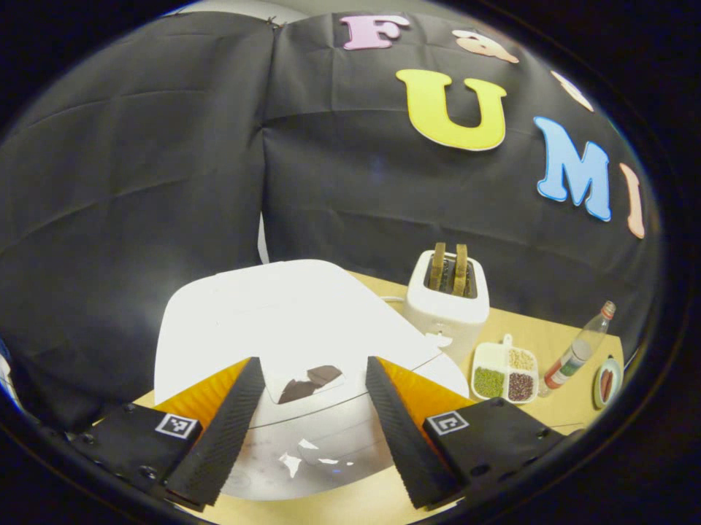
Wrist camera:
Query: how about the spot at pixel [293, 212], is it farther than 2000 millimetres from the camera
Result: No.
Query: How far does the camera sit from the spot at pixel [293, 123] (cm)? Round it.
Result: 66
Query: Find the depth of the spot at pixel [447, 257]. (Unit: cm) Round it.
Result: 43
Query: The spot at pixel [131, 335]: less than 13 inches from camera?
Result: No.
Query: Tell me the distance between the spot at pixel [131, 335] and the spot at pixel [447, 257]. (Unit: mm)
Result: 995
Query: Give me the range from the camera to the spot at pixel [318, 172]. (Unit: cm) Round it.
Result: 71
